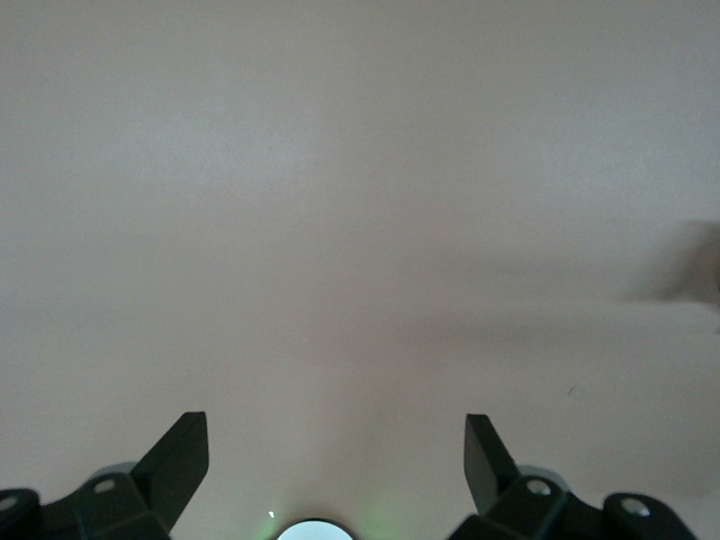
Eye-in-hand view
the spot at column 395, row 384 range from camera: 67.4 centimeters
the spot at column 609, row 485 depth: 70.0 centimeters
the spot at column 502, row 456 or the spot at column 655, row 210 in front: the spot at column 502, row 456
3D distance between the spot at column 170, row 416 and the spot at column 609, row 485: 71.4 centimeters
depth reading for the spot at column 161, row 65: 59.3 centimeters
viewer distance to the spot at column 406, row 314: 65.3 centimeters
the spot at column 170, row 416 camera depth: 68.9 centimeters
